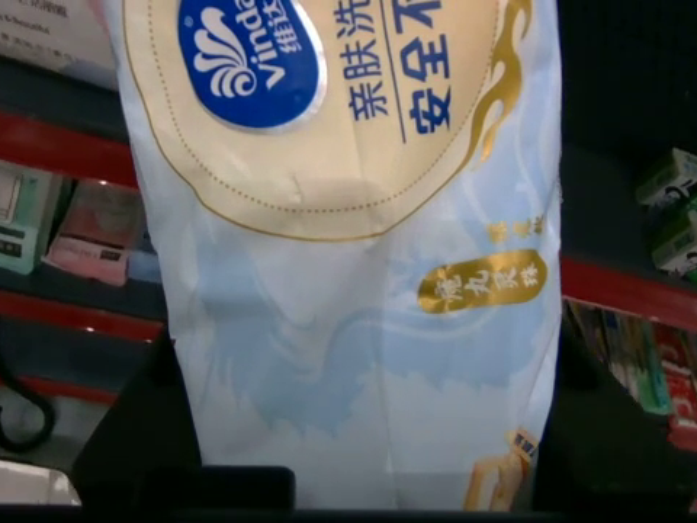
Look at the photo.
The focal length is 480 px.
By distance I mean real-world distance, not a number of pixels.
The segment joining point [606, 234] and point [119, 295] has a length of 0.639 m.
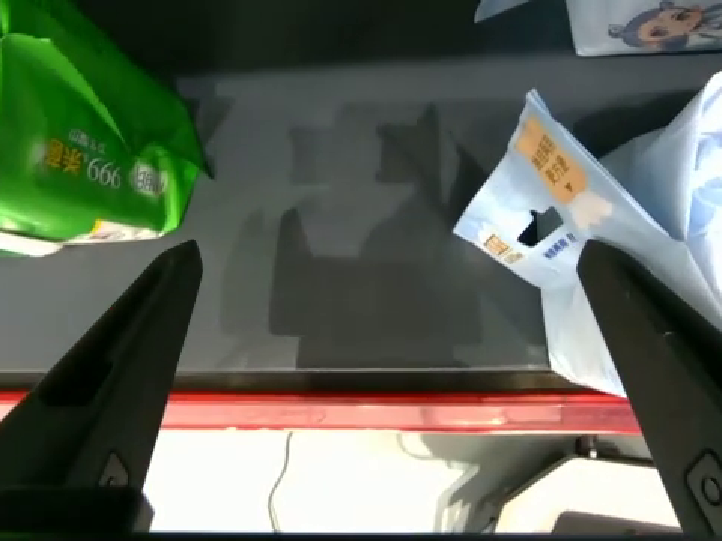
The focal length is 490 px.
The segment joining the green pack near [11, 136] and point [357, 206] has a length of 0.121 m.
